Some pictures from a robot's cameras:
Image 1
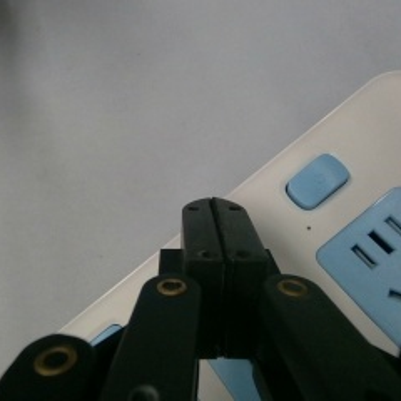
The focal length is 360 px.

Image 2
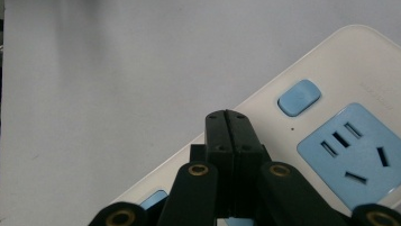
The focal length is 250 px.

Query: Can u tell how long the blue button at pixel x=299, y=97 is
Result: 1.9 centimetres
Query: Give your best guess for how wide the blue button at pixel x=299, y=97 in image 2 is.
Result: 1.2 centimetres
